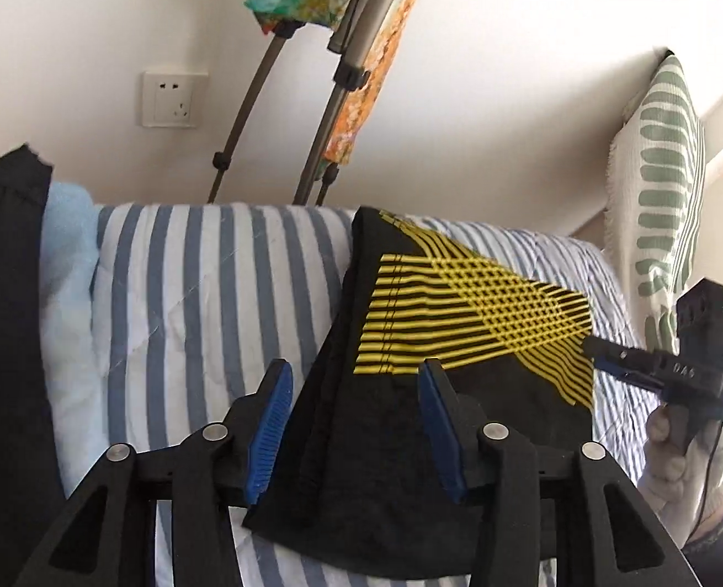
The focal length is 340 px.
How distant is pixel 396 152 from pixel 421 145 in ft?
0.15

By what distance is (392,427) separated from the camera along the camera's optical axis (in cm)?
17.7

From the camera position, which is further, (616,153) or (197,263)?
(616,153)

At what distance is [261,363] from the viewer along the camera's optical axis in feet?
0.56

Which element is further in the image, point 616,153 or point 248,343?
point 616,153

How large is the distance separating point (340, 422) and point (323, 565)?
3.17 inches

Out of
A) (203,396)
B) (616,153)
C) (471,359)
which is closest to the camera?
(203,396)

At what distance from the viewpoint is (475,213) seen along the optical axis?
77.5 cm

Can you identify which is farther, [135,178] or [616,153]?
[616,153]

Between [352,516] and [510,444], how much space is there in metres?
0.11

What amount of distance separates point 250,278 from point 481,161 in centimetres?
57.1

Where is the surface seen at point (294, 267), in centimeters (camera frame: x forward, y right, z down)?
(20.4, -4.1, -1.6)

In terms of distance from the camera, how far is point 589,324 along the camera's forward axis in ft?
0.83

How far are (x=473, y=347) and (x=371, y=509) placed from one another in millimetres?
113

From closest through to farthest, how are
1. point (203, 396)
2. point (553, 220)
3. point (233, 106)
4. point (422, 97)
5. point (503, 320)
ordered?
point (203, 396), point (503, 320), point (233, 106), point (422, 97), point (553, 220)

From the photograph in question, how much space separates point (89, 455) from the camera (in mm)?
93

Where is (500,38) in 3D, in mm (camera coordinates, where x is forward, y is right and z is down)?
(353, 202, -361)

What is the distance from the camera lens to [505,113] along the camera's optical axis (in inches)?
19.48

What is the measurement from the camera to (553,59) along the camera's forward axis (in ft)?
1.27

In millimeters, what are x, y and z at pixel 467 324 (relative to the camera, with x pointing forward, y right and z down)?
(205, 67, 19)

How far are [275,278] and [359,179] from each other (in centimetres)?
43.1

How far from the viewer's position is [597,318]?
35.2cm

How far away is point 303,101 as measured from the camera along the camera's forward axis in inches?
15.64
